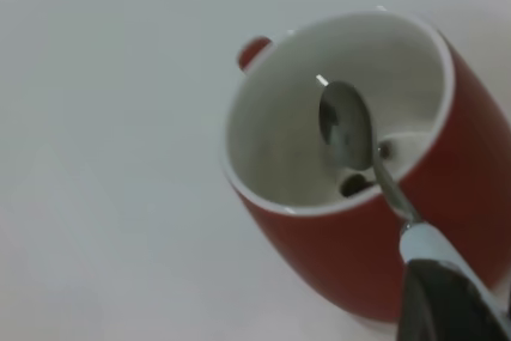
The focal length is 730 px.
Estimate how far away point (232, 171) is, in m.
0.232
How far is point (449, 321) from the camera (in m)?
0.101
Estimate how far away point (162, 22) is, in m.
0.447
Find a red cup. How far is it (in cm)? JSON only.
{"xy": [455, 160], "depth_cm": 20.8}
